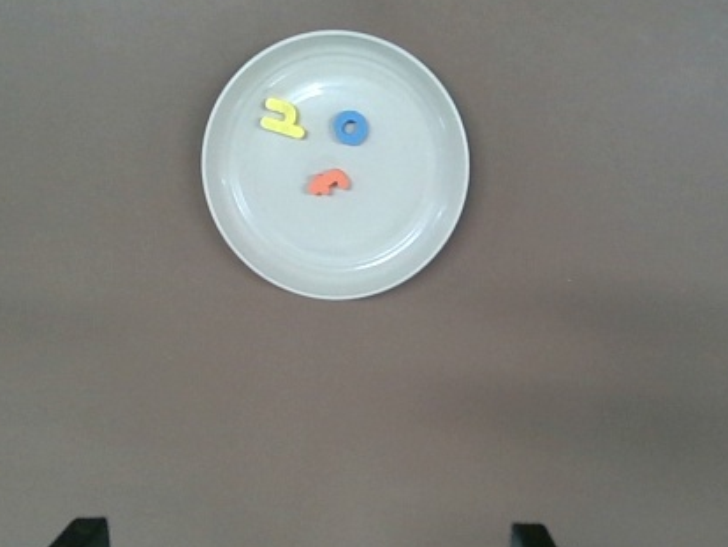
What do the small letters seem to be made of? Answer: They seem to be made of foam or plastic.
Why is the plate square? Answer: It isn't; the plate is round.
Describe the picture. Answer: A pale round plate holding three small colourful letter shapes sits on a plain brown surface, with two dark gripper tips at the bottom edge.
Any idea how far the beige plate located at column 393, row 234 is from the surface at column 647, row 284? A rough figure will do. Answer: Around 21 cm.
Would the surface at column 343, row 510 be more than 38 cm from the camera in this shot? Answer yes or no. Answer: Yes
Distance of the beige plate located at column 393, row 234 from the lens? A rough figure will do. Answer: Around 54 cm.
